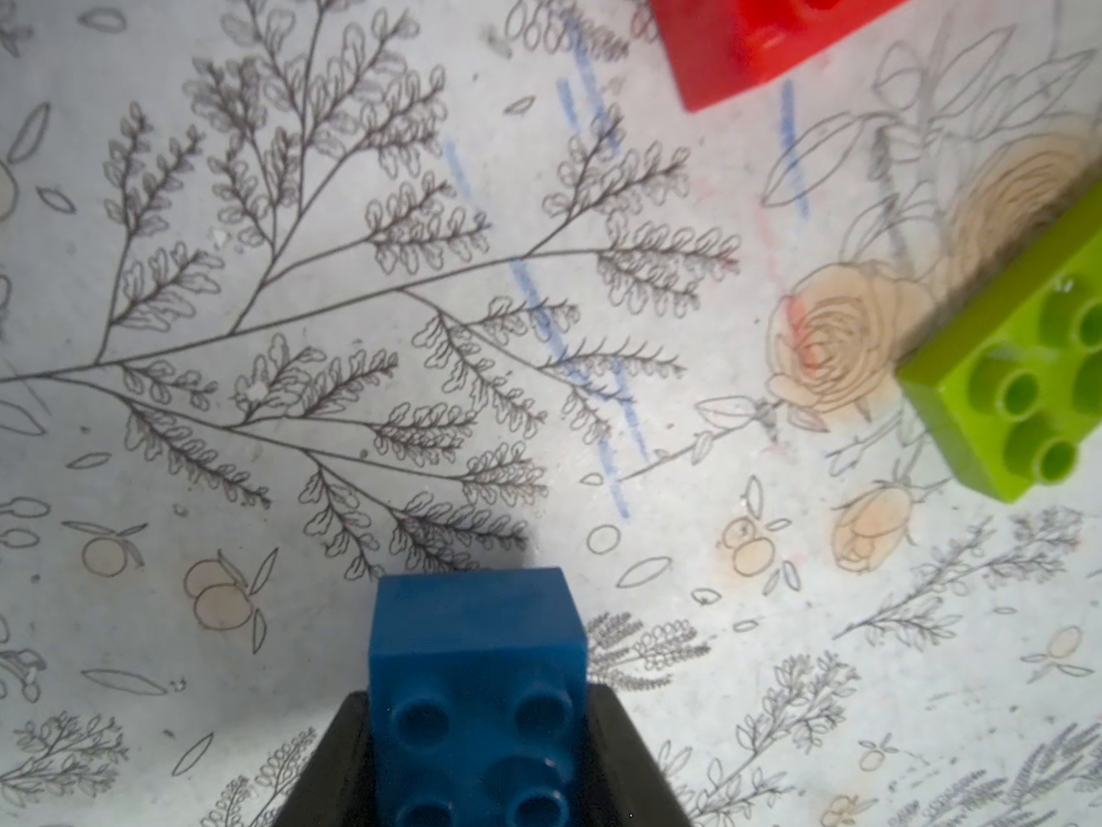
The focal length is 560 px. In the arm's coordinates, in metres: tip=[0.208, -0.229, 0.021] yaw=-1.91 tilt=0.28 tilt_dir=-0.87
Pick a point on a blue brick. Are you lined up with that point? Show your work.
Blue brick: pixel (475, 642)
Spot straight below the gripper: (472, 712)
Gap right in the image ≈ -0.001 m
Gap up in the image ≈ 0.021 m
Image right, in the arm's axes = (cos(yaw), sin(yaw)) = (cos(-1.91), sin(-1.91)) = (-0.333, -0.943)
Image up, in the arm's axes = (-sin(yaw), cos(yaw)) = (0.943, -0.333)
Move = gap right × image right + gap up × image up = -0.001 × (-0.333, -0.943) + 0.021 × (0.943, -0.333) = (0.020, -0.006) m
Target = tip + move = (0.208, -0.229) + (0.020, -0.006) = (0.228, -0.235) m
Length of the move = √(0.020² + (-0.006)²) = 0.021 m
Lined up (within 0.02 m)? 0.021 ≥ 0.02, so no
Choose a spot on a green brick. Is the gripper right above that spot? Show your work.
Green brick: pixel (1064, 341)
Spot straight below the gripper: (472, 712)
Gap right in the image ≈ 0.102 m
Gap up in the image ≈ 0.056 m
Image right, in the arm's axes = (cos(yaw), sin(yaw)) = (cos(-1.91), sin(-1.91)) = (-0.333, -0.943)
Image up, in the arm's axes = (-sin(yaw), cos(yaw)) = (0.943, -0.333)
Move = gap right × image right + gap up × image up = 0.102 × (-0.333, -0.943) + 0.056 × (0.943, -0.333) = (0.019, -0.115) m
Target = tip + move = (0.208, -0.229) + (0.019, -0.115) = (0.227, -0.344) m
Length of the move = √(0.019² + (-0.115)²) = 0.117 m
Lined up (within 0.02 m)? 0.117 ≥ 0.02, so no
